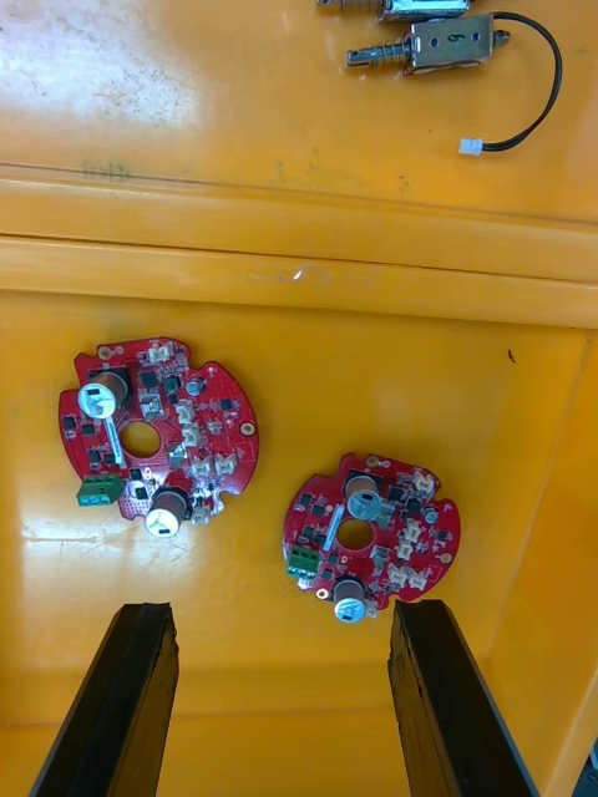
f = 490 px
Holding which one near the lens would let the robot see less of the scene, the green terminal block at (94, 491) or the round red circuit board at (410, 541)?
the round red circuit board
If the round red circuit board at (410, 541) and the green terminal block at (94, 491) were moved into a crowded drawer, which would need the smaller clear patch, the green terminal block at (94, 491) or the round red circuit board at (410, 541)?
the green terminal block
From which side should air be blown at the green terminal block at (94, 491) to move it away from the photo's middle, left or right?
right
